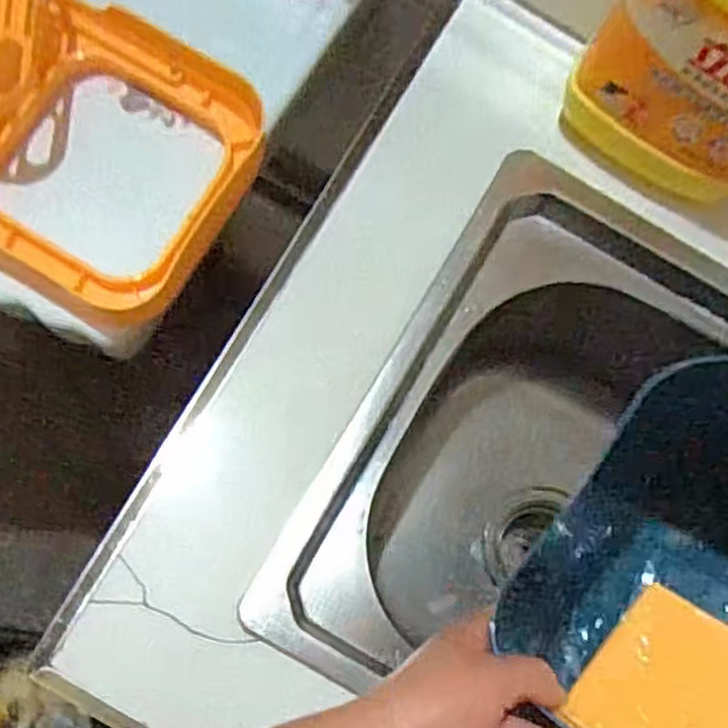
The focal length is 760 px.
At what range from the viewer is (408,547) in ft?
2.229

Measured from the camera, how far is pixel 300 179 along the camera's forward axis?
0.660 metres

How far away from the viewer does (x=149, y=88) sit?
0.595 metres

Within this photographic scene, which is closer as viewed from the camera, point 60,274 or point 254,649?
point 254,649

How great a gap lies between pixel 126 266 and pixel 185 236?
3.40 inches

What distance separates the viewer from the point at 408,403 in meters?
0.554

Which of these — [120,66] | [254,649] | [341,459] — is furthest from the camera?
[120,66]

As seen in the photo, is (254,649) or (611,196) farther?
(611,196)

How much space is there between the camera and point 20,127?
1.853 feet

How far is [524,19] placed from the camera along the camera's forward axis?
2.139 ft

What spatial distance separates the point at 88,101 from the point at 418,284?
0.277 meters

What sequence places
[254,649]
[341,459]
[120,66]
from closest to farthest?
[254,649]
[341,459]
[120,66]

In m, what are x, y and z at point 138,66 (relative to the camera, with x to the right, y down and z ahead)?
(-0.168, -0.210, 0.596)

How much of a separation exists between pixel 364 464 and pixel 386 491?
6.27 inches

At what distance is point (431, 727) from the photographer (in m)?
0.310

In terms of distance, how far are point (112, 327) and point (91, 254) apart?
0.092m

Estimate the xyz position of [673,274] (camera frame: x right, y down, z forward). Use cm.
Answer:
(23.0, -6.0, 62.3)

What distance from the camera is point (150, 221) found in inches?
23.57

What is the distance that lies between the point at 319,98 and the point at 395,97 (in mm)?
69

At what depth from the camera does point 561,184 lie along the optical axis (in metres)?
0.607

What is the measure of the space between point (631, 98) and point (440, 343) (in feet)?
0.639

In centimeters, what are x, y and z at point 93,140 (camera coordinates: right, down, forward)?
(-20.3, -16.0, 59.2)
